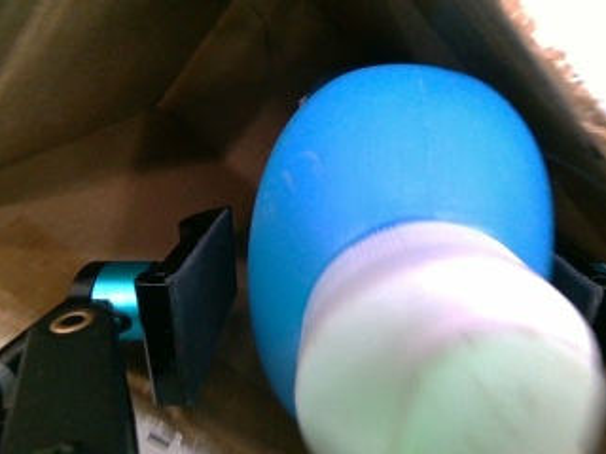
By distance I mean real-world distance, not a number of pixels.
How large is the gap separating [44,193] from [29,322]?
0.050 meters

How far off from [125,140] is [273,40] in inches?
3.80

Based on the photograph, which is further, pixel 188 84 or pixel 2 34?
pixel 188 84

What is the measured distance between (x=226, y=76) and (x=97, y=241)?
13.9 centimetres

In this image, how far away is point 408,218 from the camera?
2.75 inches

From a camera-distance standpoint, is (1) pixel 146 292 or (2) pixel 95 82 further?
(2) pixel 95 82

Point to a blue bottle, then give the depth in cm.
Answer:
(400, 199), 7.1 cm

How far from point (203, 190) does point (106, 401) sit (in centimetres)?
13.5

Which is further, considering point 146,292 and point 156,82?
point 156,82

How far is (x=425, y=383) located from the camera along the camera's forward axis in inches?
1.96

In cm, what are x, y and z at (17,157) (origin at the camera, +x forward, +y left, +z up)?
(10.6, 7.1, 1.7)

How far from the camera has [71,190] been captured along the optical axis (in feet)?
0.380

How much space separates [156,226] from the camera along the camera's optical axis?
5.25 inches

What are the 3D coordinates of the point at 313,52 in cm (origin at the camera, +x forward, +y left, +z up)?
(21.4, -0.6, 9.2)

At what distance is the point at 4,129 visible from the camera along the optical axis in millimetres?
91

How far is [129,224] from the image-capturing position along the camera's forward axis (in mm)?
121

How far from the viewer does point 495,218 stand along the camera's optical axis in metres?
0.072

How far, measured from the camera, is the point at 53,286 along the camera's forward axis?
76 mm
